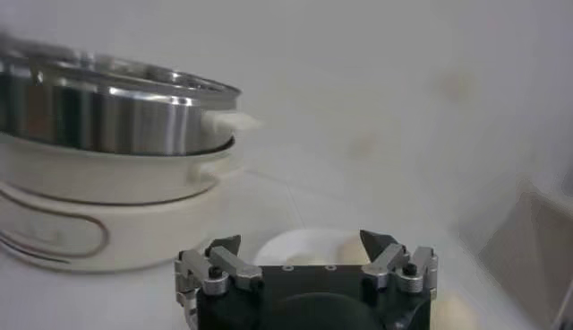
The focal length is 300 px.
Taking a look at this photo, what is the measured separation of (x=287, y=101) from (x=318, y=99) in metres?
0.071

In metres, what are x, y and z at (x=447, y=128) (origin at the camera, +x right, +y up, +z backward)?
(0.339, 0.089, -0.628)

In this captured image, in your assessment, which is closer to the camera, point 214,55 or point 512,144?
point 512,144

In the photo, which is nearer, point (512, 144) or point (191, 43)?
point (512, 144)

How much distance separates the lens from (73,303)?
0.895ft

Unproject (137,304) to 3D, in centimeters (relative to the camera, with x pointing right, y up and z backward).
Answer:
(-15.6, -13.8, -30.1)

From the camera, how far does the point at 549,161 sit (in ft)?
1.963

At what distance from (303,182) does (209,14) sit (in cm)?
45.2

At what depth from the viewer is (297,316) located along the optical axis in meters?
0.125

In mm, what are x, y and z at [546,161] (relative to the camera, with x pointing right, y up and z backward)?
(530, 18, -599)

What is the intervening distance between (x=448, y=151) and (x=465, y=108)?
9.4 cm

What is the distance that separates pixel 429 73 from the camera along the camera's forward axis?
0.614 m

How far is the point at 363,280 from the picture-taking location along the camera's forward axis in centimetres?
15.2

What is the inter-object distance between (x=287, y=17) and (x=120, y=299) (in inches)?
24.13

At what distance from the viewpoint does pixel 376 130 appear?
660mm

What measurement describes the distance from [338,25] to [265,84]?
0.206 meters

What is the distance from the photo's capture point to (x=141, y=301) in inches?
12.03

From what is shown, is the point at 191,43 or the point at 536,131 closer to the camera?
the point at 536,131

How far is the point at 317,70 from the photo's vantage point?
2.173 feet

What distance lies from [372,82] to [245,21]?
0.321m

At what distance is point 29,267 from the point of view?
28.2cm
